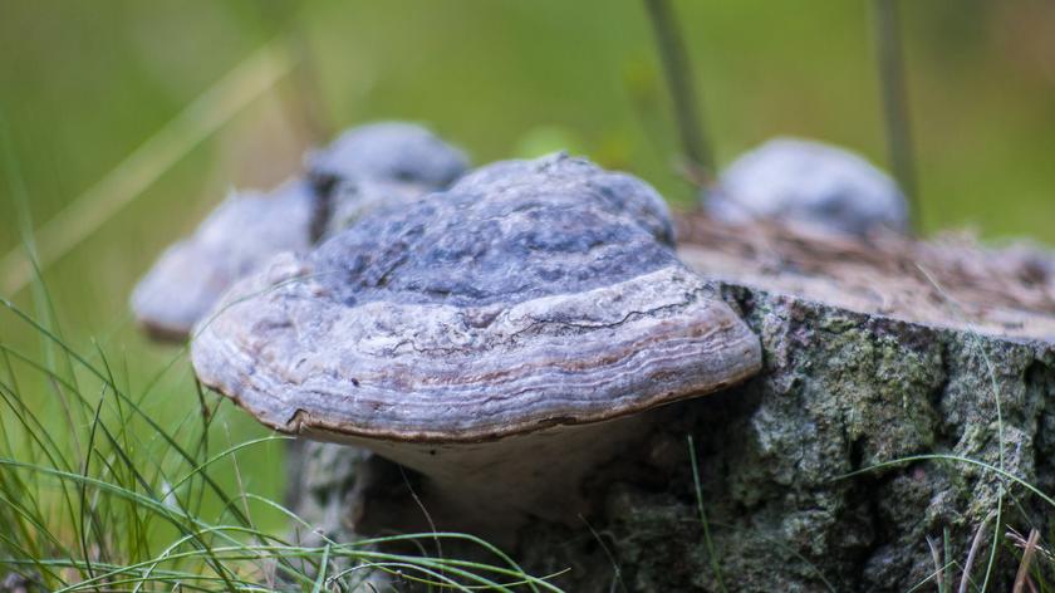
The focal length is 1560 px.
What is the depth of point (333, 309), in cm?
44.5
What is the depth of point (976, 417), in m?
0.456
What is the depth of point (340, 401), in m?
0.412
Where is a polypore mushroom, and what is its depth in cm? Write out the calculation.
Position in the image: (482, 337)
Edges: (196, 362), (734, 317)
Apparent size = √((734 - 196)² + (362 - 317)²) = 540 px
Real size ≈ 15.0 cm
Depth = focal length · real size / apparent size = 1560 · 15.0 / 540 = 43.3 cm
